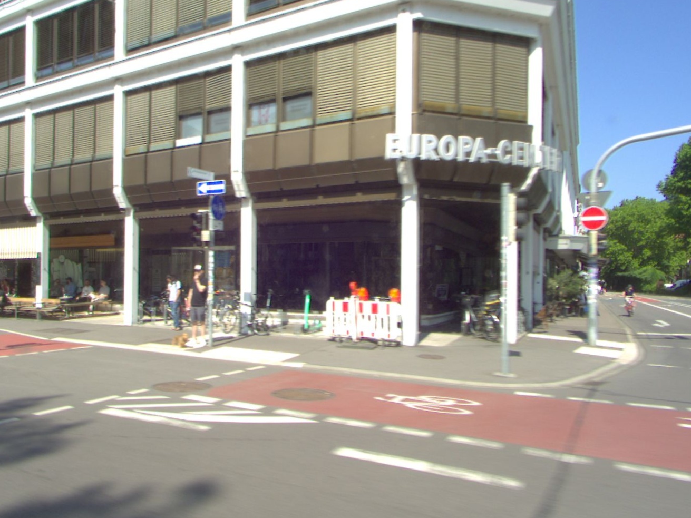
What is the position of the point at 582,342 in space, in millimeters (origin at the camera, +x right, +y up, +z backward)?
(6543, -2247, -15331)

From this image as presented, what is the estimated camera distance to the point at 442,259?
91.6 feet

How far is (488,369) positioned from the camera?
9.95m

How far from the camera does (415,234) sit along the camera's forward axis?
41.2 ft

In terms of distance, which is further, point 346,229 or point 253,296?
point 346,229

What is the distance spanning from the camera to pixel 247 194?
1427 cm

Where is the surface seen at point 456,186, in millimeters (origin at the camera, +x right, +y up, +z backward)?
(2679, 1694, -13156)

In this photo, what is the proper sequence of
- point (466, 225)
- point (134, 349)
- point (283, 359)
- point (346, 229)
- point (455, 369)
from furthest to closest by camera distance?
point (466, 225), point (346, 229), point (134, 349), point (283, 359), point (455, 369)

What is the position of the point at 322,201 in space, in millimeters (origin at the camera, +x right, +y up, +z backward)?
(-609, 1446, -13566)

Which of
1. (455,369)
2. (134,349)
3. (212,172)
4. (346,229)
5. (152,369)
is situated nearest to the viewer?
(152,369)

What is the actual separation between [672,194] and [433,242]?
8327 centimetres

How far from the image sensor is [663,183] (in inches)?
3420

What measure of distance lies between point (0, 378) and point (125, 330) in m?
7.57

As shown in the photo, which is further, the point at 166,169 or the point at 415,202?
the point at 166,169

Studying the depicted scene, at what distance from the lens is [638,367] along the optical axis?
37.6ft

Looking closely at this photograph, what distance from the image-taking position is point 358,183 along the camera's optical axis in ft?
43.2

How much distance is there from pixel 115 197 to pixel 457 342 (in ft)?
37.1

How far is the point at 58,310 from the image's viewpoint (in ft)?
57.0

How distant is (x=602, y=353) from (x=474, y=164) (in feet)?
17.7

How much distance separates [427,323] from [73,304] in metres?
12.6

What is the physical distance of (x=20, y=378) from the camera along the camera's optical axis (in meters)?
7.50

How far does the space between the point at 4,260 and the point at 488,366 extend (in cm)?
2316
